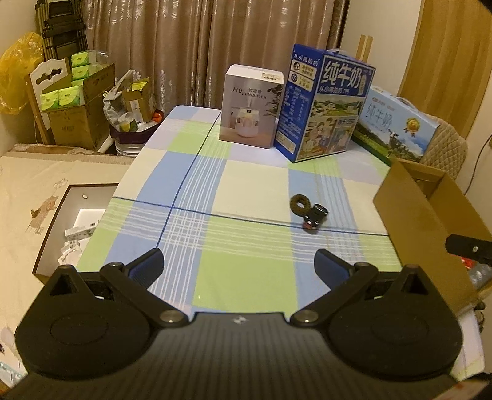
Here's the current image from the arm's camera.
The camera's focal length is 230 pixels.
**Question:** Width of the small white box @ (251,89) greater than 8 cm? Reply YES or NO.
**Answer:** YES.

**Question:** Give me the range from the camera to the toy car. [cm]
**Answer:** About 41.1 cm.

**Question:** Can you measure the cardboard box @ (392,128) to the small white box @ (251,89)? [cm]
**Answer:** About 45.2 cm.

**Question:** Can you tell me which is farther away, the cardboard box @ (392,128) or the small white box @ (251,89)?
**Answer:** The cardboard box.

